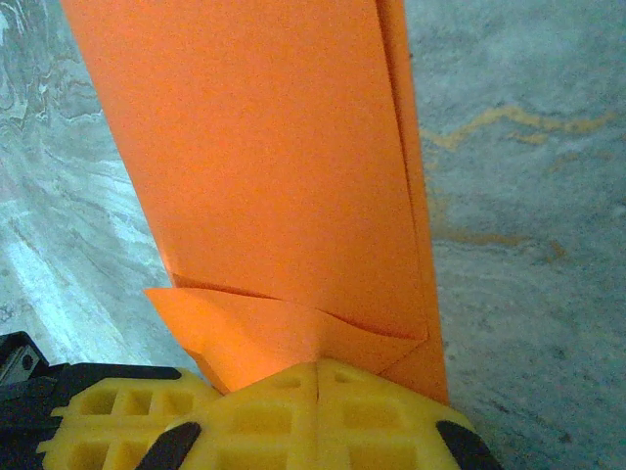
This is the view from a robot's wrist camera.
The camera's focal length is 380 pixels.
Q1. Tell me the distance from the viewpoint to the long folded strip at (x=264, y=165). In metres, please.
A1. Looking through the camera, the long folded strip at (x=264, y=165) is about 0.080 metres away.

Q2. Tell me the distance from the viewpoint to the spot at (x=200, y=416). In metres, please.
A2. Looking through the camera, the spot at (x=200, y=416) is about 0.066 metres away.

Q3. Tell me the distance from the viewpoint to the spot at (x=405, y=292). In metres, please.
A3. Looking through the camera, the spot at (x=405, y=292) is about 0.067 metres away.

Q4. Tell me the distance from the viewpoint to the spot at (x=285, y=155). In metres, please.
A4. Looking through the camera, the spot at (x=285, y=155) is about 0.075 metres away.

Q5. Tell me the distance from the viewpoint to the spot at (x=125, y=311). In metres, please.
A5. Looking through the camera, the spot at (x=125, y=311) is about 0.192 metres away.

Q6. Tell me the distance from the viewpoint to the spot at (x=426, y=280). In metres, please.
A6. Looking through the camera, the spot at (x=426, y=280) is about 0.064 metres away.

